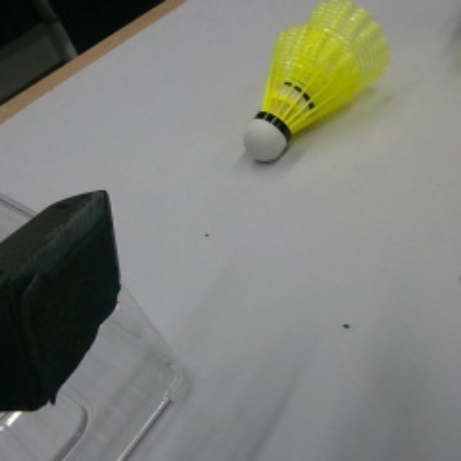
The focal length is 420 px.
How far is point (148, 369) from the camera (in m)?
0.182
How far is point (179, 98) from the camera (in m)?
0.355
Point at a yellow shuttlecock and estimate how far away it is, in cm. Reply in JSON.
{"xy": [333, 54], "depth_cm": 26.1}
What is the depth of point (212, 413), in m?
0.163
